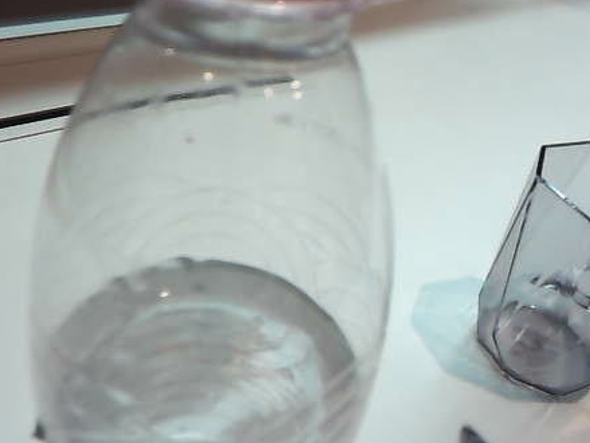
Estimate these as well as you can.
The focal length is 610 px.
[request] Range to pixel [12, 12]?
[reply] 51.0 cm
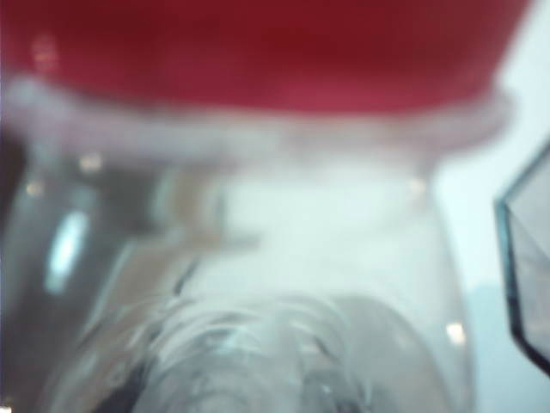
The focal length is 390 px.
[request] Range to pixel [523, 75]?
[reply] 19.9 cm
